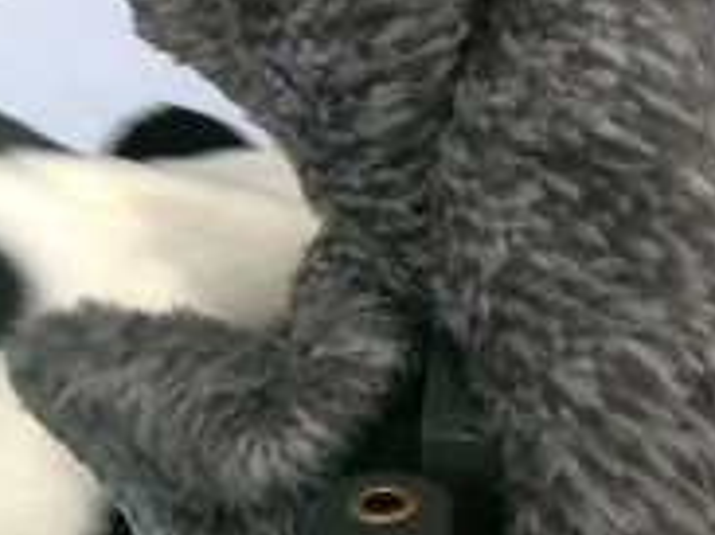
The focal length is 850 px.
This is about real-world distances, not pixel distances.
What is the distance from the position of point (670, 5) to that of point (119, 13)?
15.08 inches

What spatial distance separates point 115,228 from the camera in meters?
0.164

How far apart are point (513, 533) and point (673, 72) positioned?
1.75 inches

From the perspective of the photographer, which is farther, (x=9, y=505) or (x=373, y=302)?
(x=9, y=505)

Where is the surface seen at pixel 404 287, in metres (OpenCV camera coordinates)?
(0.006, 0.002, 0.097)

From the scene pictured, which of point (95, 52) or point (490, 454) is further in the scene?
point (95, 52)

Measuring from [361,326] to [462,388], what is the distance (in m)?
0.018

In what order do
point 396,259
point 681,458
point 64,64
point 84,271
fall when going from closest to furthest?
point 681,458, point 396,259, point 84,271, point 64,64

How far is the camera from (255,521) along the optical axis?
9.7cm

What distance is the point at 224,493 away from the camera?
0.320 ft

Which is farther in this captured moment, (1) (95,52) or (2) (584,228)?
(1) (95,52)

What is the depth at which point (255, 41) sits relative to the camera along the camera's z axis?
3.62 inches

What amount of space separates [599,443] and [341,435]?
3.3 centimetres

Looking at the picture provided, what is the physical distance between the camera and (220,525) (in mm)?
99

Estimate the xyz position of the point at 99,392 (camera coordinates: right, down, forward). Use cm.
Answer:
(-3.1, 1.6, 11.2)

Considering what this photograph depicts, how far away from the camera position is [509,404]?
7.7cm

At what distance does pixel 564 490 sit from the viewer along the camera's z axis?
7.0 centimetres

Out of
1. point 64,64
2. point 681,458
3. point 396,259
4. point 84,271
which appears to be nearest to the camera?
point 681,458

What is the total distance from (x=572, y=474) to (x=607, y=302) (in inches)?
0.62

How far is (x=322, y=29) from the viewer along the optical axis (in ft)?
0.283

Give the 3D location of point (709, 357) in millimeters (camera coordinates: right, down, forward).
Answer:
(31, 8, 72)

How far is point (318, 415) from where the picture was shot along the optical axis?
0.095 m
